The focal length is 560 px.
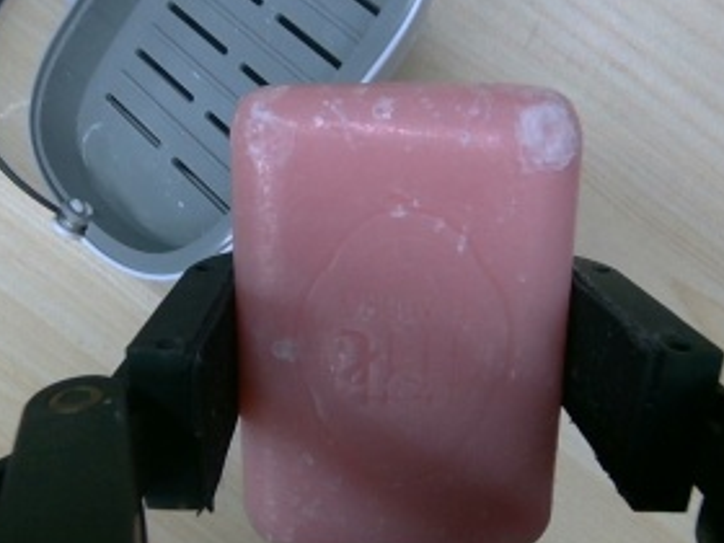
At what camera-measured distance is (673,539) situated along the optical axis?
8.26 inches

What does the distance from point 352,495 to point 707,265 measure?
0.524 ft

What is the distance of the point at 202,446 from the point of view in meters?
0.072

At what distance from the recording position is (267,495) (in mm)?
86

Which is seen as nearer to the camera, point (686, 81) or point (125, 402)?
point (125, 402)

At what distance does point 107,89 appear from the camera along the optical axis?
166 millimetres

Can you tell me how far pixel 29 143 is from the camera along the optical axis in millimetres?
158

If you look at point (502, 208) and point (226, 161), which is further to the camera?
point (226, 161)

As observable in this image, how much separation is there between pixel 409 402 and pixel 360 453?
11 millimetres

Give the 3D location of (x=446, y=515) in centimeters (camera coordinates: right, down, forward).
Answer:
(1.2, 3.6, 8.5)

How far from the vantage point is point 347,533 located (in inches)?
3.38

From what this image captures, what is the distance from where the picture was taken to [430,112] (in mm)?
74

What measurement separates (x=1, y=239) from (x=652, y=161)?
0.233 meters

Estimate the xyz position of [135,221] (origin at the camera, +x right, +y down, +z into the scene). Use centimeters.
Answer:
(-6.6, -1.5, 16.2)

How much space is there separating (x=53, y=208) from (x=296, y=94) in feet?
0.357

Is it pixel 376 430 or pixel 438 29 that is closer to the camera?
pixel 376 430

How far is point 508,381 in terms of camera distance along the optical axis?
0.264ft

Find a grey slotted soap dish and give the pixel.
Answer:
(190,91)
